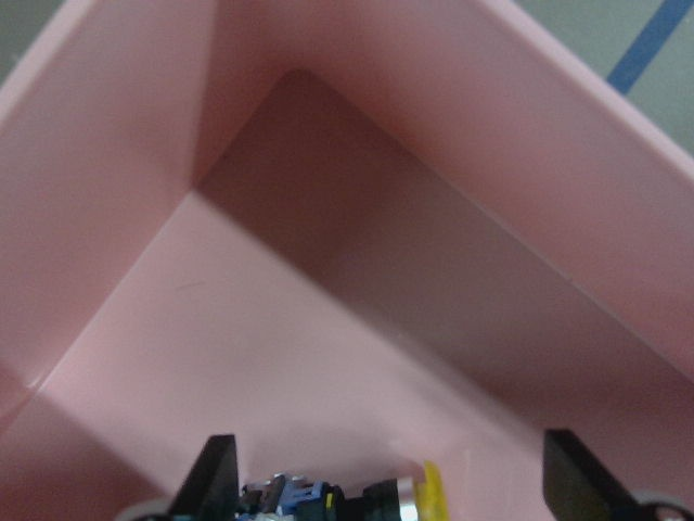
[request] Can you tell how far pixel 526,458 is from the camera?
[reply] about 19.5 centimeters
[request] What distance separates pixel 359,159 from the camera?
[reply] about 18.7 centimeters
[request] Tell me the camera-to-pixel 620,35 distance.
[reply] about 18.7 centimeters
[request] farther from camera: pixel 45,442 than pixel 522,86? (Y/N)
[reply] Y
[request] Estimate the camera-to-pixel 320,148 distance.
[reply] about 18.7 centimeters
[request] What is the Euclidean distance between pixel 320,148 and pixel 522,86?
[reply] about 9.6 centimeters
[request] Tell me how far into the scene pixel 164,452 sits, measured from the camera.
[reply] about 19.4 centimeters
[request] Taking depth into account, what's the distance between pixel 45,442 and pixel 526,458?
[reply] about 18.6 centimeters
